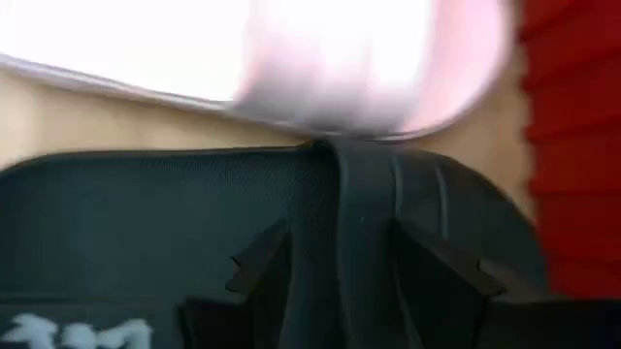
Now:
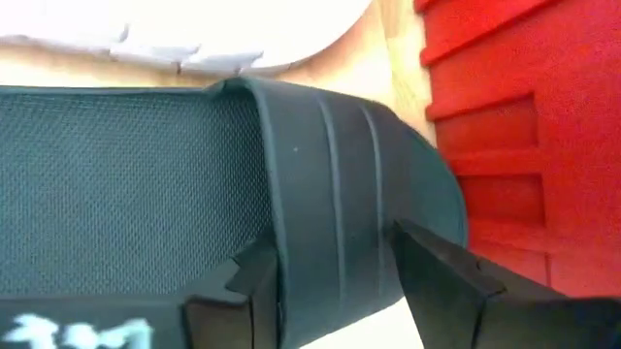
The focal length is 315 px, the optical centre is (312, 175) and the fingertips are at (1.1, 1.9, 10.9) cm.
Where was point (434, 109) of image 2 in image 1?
[536, 184]
